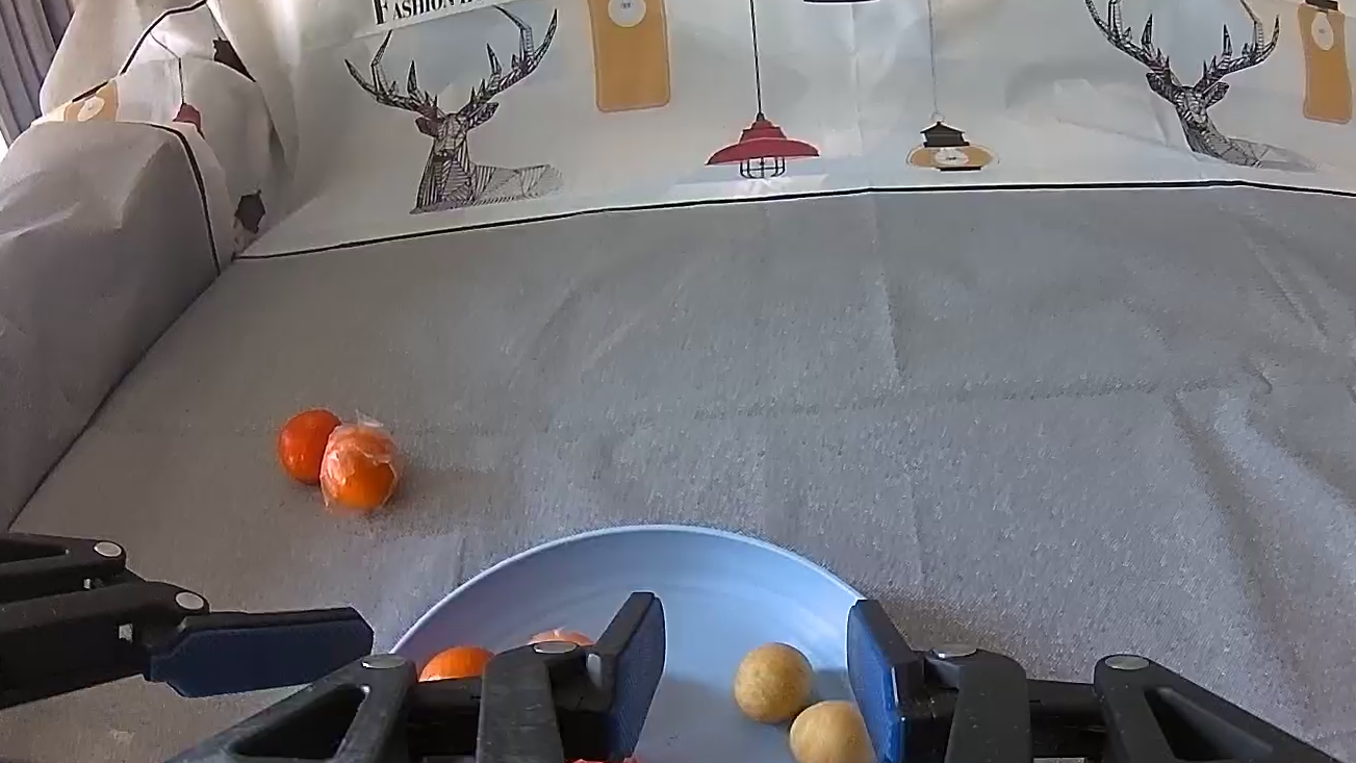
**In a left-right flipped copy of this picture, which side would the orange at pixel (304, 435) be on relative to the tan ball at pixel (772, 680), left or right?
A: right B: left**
A

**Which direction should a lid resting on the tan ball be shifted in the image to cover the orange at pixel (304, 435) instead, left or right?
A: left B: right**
A

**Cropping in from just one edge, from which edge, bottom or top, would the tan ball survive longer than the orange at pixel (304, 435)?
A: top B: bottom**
A

